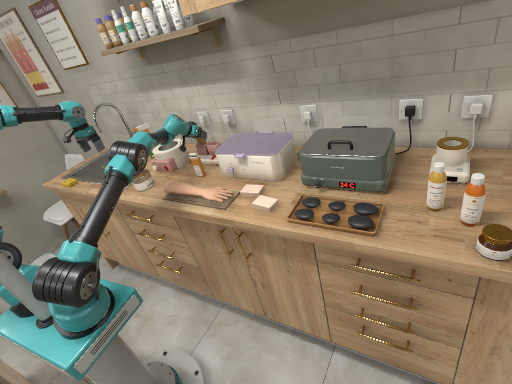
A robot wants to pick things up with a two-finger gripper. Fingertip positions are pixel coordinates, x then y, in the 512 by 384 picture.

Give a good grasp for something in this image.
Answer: [[422, 174], [453, 172]]

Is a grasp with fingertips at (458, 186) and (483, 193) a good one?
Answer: No

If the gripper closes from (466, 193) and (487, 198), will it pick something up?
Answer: No

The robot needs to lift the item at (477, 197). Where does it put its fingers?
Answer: [[466, 183], [486, 188]]

